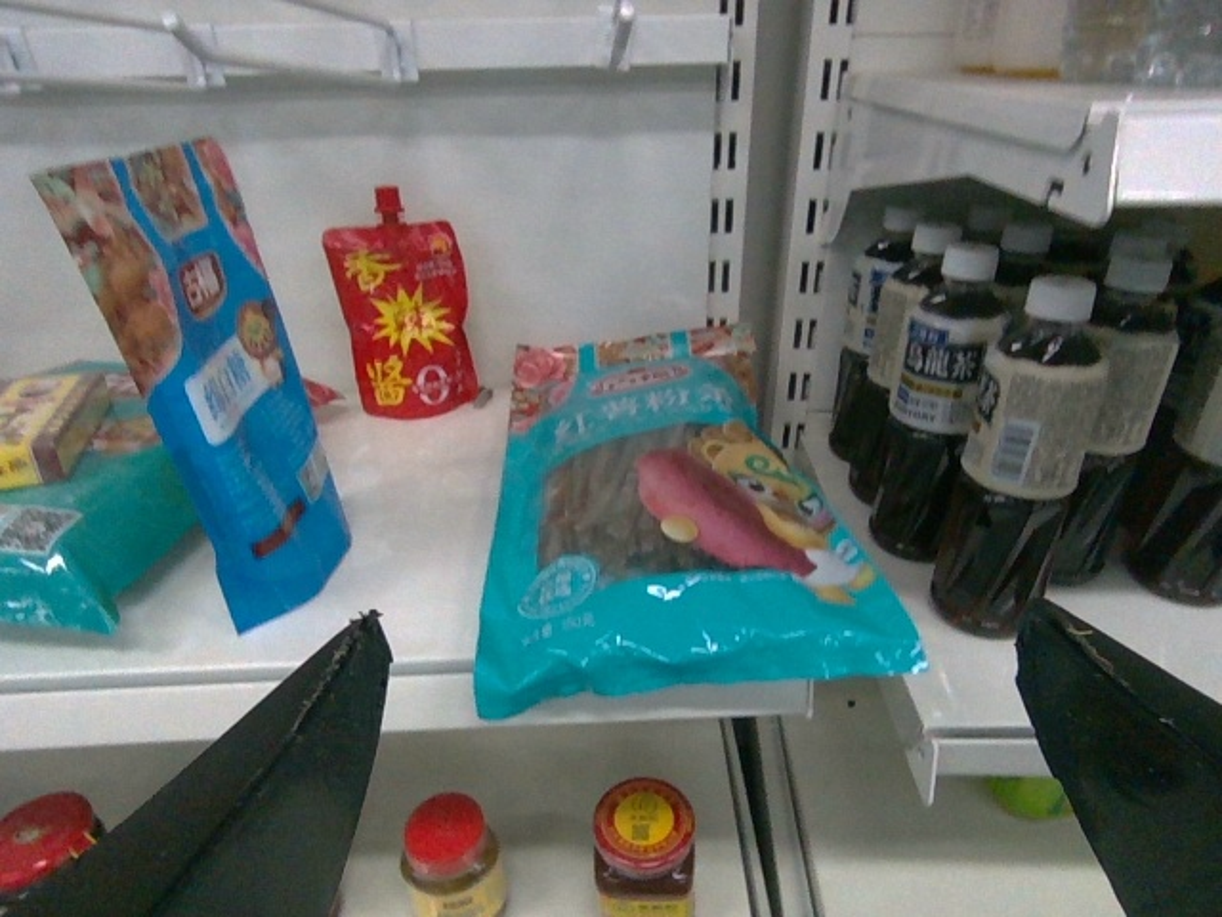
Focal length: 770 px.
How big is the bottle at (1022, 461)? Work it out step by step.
True size: about 21.0 cm
Endpoints: (979, 635), (1069, 277)
Size in pixels = sqrt((1069 - 979)^2 + (635 - 277)^2) = 369 px
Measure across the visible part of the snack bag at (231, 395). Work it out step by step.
True size: about 22.5 cm
Endpoints: (124, 158), (320, 589)
Size in pixels = sqrt((320 - 124)^2 + (589 - 158)^2) = 473 px
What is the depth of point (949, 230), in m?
0.504
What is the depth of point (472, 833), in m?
0.522
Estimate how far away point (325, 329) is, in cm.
63.2
